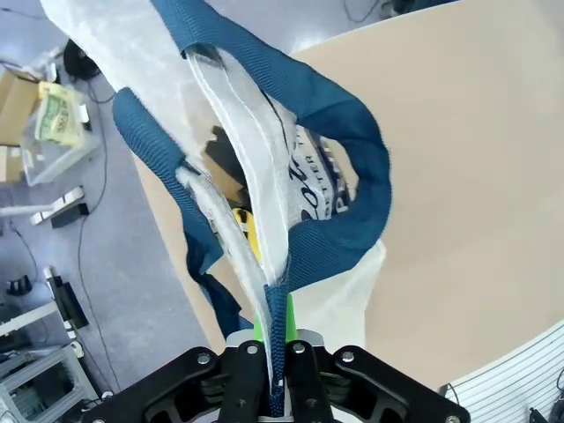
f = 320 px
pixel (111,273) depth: 1.52 metres.
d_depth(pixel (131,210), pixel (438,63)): 1.06 metres.
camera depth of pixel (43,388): 1.37 metres.
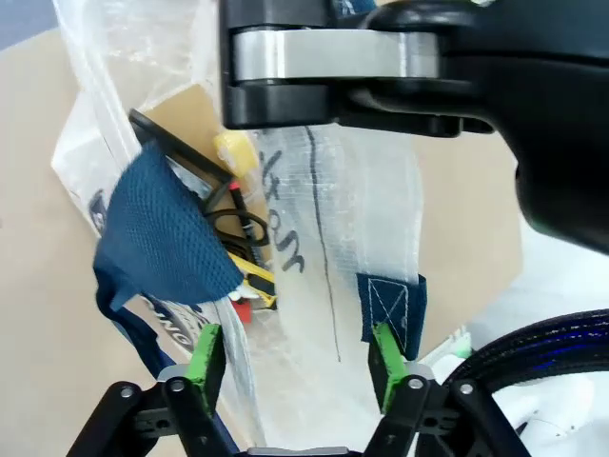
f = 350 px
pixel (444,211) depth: 0.51 metres.
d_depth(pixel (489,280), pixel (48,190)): 0.31 metres.
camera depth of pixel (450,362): 0.72 metres.
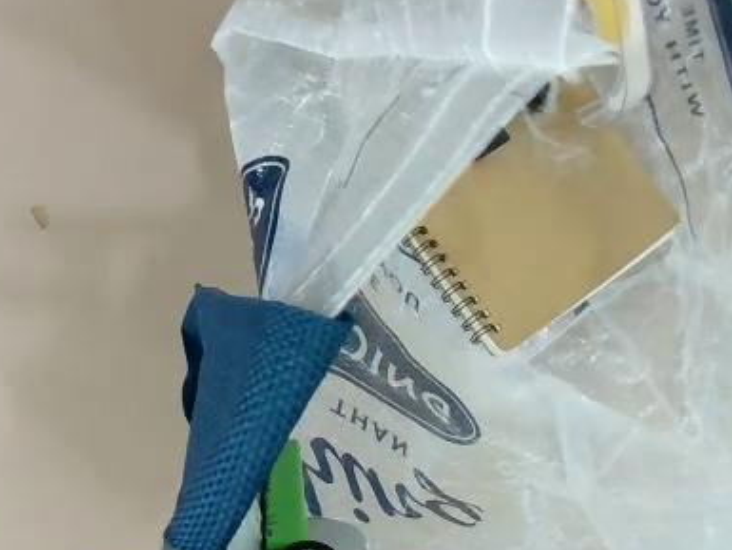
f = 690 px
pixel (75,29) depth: 0.32 metres.
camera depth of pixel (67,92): 0.32 metres.
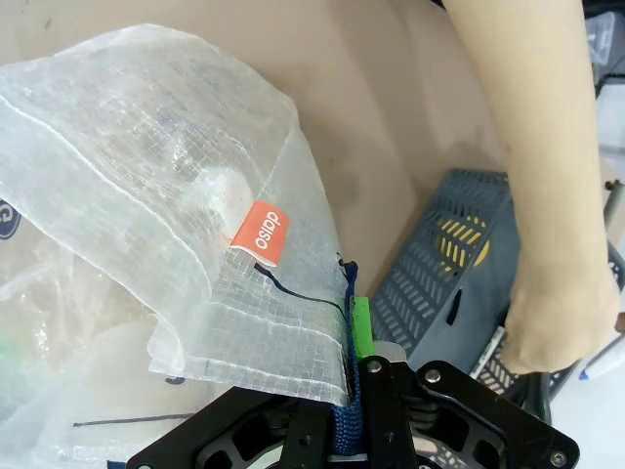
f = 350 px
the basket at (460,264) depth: 0.27 metres.
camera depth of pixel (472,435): 0.08 metres.
